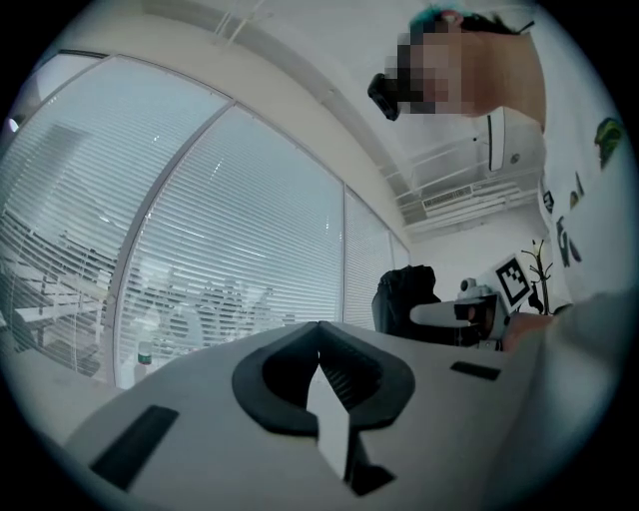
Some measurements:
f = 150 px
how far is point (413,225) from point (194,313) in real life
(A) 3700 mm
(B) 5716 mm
(A)

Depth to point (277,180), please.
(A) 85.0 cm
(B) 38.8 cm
(A)

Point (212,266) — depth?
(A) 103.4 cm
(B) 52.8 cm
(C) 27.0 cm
(B)

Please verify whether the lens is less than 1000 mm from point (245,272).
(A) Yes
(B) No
(A)

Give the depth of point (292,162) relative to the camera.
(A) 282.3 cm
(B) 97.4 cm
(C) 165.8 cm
(B)

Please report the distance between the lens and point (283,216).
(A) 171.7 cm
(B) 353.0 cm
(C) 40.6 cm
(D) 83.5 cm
(D)

